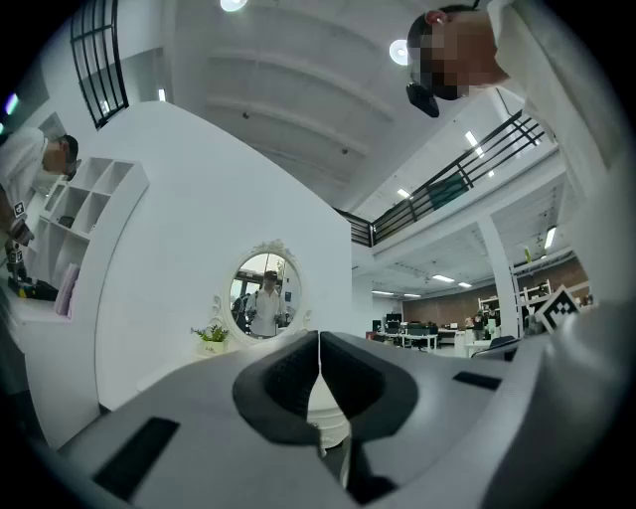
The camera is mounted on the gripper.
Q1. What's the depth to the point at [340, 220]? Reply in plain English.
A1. 4.9 feet, roughly.

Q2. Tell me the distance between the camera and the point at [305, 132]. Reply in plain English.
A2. It's 12.1 feet away.

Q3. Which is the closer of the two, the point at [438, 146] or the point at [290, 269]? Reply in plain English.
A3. The nearer one is the point at [290, 269].

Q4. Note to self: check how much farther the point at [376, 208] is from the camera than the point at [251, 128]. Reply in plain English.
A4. Roughly 7.2 feet.

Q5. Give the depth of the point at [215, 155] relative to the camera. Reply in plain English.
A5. Estimated at 3.7 feet.

